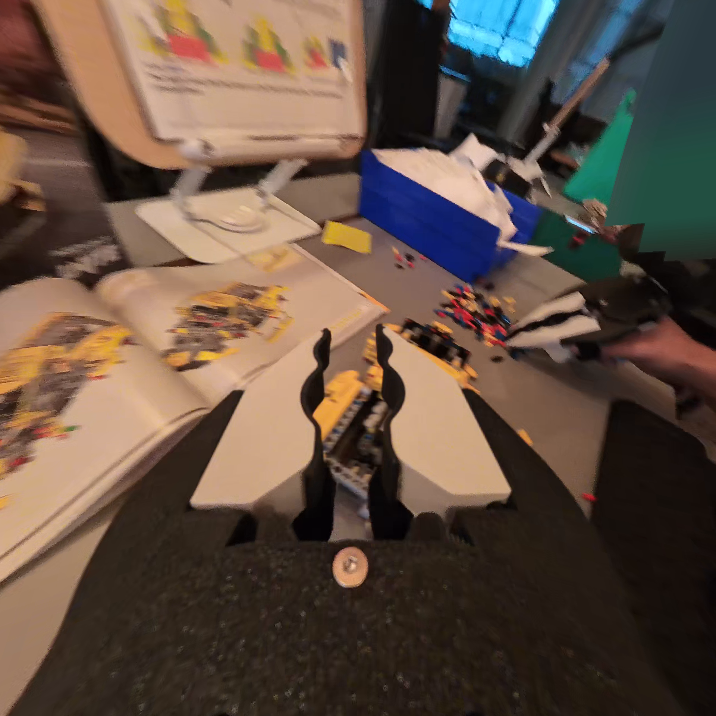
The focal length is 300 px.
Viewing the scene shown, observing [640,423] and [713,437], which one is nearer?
[640,423]

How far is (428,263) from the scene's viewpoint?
53.2cm

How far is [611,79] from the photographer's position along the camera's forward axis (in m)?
4.91

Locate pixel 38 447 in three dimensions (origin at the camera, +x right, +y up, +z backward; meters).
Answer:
(-0.208, -0.058, -0.195)

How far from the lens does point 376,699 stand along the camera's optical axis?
3.8cm

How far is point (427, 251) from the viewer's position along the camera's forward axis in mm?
536

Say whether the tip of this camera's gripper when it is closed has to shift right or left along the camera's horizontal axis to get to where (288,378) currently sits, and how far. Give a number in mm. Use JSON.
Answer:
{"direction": "left", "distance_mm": 23}

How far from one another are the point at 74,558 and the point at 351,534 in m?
0.17

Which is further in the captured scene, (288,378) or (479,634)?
(288,378)

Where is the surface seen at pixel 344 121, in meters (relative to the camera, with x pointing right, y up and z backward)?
(-0.018, 0.321, -0.407)

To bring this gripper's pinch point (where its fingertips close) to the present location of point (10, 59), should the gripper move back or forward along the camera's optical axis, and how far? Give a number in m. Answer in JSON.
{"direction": "forward", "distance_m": 0.053}

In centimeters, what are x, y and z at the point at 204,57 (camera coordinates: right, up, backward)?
(-13.9, 27.3, -27.3)

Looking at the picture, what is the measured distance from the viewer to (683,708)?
18.1 cm

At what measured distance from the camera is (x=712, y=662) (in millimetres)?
204

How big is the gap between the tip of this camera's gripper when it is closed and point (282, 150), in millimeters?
300

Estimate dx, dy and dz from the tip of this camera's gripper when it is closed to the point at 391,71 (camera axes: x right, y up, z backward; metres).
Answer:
(0.123, 1.030, -0.942)

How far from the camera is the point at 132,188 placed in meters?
1.66

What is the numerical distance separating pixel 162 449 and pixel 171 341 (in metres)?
0.10

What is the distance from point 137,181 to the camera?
5.479ft

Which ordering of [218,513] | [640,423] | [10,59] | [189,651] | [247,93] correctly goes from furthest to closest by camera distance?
[640,423], [247,93], [10,59], [218,513], [189,651]

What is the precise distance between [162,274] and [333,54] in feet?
1.11

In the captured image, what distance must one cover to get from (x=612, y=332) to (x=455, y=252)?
253mm

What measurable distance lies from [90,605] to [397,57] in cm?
155.4

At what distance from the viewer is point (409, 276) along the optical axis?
485 millimetres

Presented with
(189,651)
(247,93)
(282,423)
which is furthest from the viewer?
(247,93)

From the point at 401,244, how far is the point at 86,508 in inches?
21.07

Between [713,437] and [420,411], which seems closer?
[420,411]
